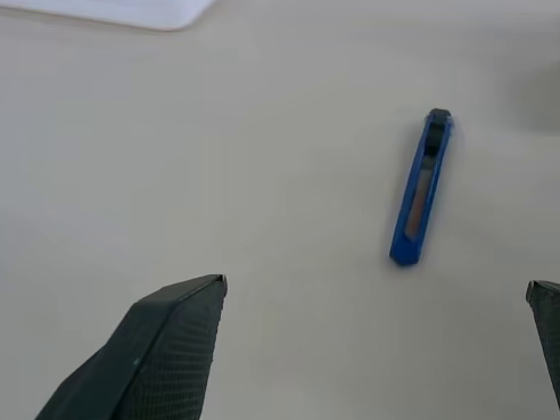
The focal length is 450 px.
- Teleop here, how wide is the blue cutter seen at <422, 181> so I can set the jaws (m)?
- Around 0.014 metres
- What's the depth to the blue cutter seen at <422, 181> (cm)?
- Around 22.9 centimetres
